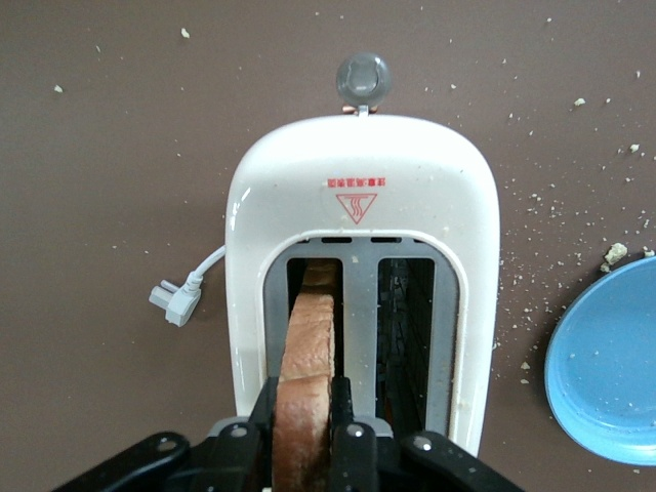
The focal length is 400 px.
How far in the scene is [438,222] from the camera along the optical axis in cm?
16.9

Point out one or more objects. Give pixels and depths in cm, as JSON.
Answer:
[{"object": "bread slice", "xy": [308, 358], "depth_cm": 14.6}]

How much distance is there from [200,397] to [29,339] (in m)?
0.17

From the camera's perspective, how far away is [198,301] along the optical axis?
1.168 ft

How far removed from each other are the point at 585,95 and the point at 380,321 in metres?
0.25

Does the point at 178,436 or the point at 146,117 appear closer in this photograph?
the point at 178,436

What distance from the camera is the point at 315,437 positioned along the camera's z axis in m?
0.12

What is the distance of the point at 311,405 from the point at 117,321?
30.5 centimetres

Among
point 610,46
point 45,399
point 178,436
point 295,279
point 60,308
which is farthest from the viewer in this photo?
point 45,399

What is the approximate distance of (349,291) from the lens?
7.24 inches

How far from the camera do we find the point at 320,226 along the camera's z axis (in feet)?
0.56

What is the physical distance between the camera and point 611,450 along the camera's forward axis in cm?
35.5

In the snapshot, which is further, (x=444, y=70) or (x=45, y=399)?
(x=45, y=399)

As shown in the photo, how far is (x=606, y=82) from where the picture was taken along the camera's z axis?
0.980ft

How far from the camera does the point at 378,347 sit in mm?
197

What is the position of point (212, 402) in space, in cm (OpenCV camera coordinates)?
(-11.5, 14.7, 38.3)

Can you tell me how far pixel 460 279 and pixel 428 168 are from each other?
0.05 meters

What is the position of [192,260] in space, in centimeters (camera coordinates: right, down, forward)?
(-12.2, 0.9, 34.7)
